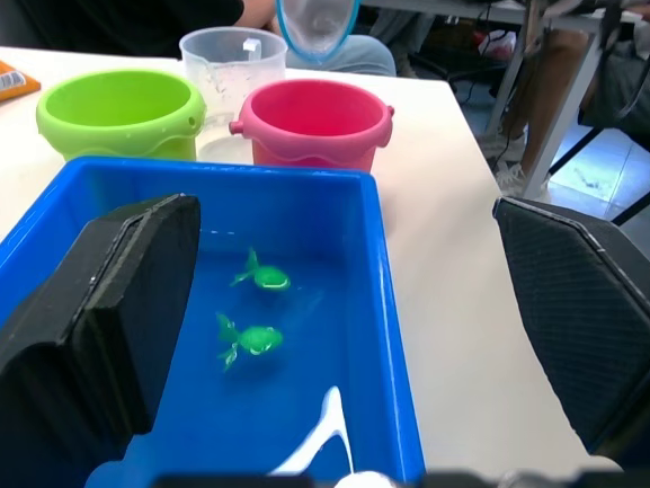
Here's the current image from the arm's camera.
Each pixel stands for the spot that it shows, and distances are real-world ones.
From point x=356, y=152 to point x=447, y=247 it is 117mm.
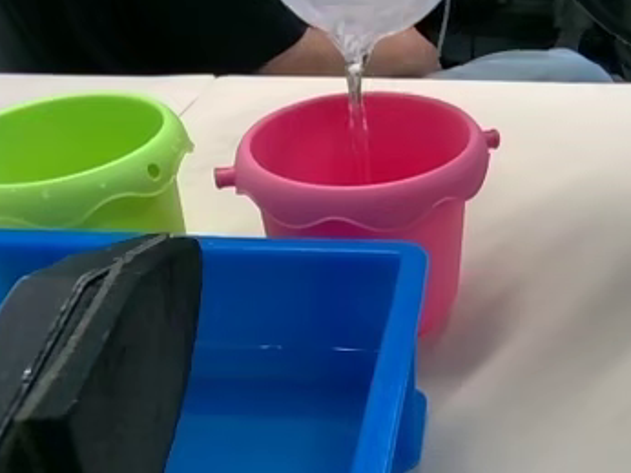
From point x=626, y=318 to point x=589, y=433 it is 82mm.
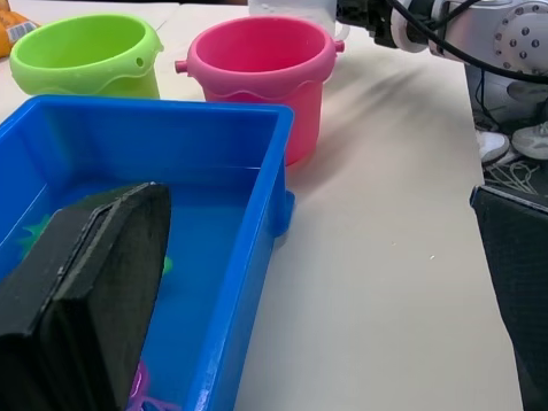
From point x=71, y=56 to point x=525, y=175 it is 1348mm.
